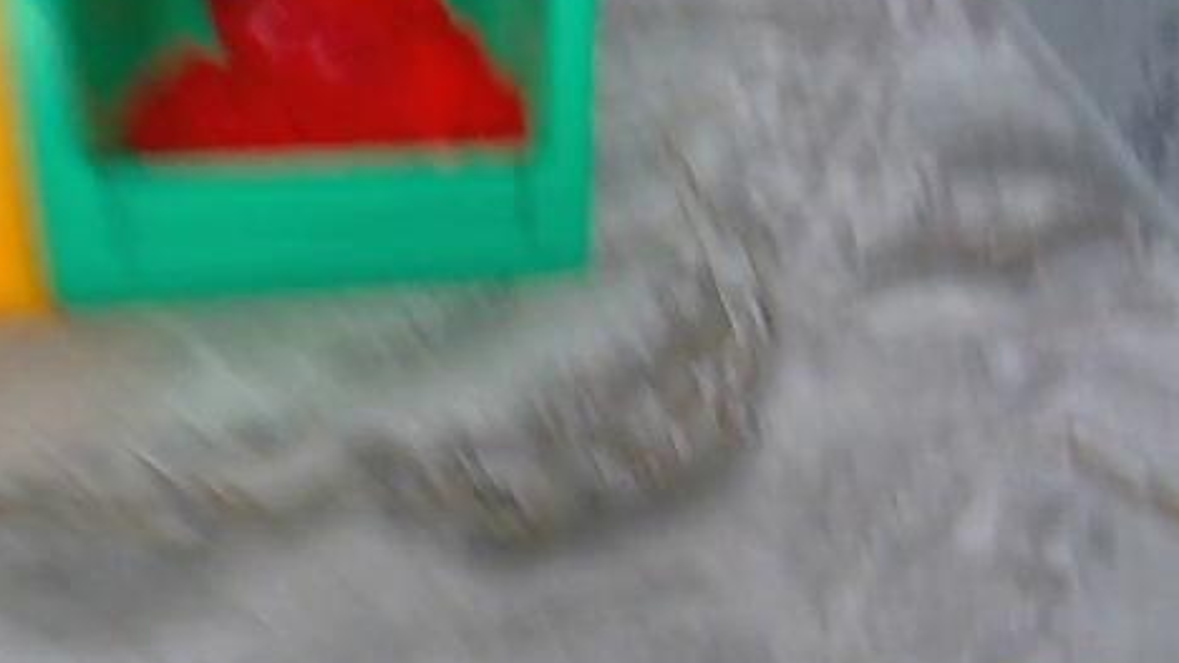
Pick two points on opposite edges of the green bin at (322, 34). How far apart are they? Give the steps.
Actual span: about 11.9 cm
Edge pixels: (8, 34), (593, 34)
Apparent span = 593 - 8 = 585 px
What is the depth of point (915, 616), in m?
0.219
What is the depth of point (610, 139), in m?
0.295
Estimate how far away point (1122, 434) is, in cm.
25.1
